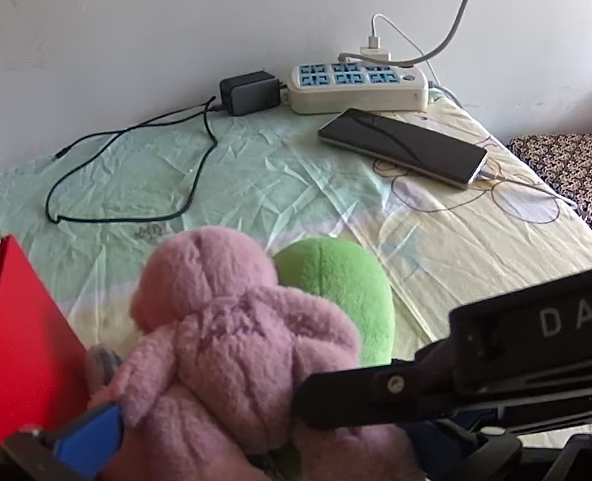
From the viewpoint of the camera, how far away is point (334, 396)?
0.123 m

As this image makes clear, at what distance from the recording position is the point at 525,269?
0.292m

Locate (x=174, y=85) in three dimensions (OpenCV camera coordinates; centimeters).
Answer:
(-15.3, -20.5, 52.0)

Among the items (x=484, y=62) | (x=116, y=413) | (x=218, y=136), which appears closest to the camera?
(x=116, y=413)

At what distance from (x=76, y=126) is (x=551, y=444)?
59.4cm

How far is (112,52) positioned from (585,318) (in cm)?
54.6

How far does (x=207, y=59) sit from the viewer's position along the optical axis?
513mm

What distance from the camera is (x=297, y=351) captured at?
0.480 ft

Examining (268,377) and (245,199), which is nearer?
(268,377)

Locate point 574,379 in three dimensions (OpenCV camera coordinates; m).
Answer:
(0.059, 0.027, 0.073)

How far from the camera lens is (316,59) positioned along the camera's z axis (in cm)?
55.6

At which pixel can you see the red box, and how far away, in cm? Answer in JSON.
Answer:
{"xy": [23, 344], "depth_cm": 14.1}

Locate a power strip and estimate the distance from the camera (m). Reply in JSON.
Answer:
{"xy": [358, 87], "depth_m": 0.469}

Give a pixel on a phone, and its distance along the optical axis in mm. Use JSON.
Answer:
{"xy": [405, 146], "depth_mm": 404}

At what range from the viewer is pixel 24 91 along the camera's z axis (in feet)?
1.466

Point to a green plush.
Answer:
[341,292]

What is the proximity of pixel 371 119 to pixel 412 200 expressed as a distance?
0.435 ft

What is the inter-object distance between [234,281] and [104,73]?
44.5cm

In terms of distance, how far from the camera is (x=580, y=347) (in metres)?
0.066

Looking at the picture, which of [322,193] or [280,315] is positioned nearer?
[280,315]

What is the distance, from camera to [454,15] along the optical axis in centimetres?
56.0

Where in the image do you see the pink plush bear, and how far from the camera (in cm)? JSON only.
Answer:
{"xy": [237, 356], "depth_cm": 13.9}
